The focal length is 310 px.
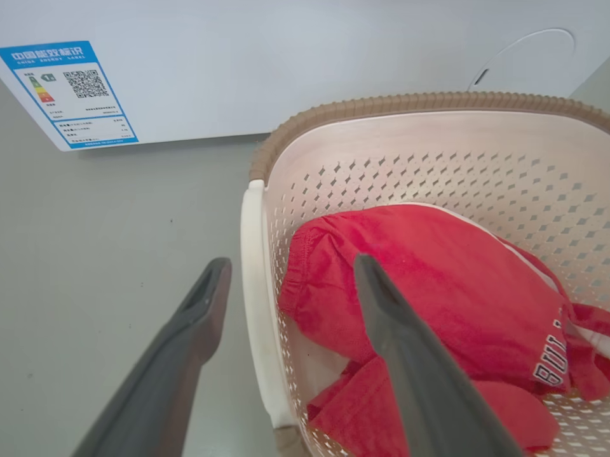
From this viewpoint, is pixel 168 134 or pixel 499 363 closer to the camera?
pixel 499 363

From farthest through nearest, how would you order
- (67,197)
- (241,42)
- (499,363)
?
(67,197) > (241,42) > (499,363)

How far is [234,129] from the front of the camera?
34.8 cm

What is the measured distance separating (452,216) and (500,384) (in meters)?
0.14

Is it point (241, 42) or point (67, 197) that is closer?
point (241, 42)

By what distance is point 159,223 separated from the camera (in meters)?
0.33

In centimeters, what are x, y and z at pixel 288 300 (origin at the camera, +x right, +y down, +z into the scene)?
(-1.3, 5.8, 24.6)

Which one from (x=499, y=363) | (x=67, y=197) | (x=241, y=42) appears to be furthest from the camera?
(x=67, y=197)

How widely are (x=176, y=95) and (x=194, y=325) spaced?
280 mm

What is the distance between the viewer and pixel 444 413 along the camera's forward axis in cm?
5.6

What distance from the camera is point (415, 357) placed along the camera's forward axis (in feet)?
0.22

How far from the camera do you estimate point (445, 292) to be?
233 mm

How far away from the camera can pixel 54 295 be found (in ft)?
0.94

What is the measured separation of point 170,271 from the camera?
306 millimetres

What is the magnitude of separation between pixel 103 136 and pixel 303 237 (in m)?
0.24

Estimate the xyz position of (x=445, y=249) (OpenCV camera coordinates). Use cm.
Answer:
(11.6, 1.8, 25.9)

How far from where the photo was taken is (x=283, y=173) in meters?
0.22

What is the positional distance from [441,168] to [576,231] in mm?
126

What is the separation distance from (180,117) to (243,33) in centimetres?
11.1

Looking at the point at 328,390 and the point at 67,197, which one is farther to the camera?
the point at 67,197

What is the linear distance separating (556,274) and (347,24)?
0.29 metres

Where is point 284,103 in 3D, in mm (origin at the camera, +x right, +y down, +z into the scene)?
(-21, -129, 328)

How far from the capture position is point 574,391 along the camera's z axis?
22.0cm
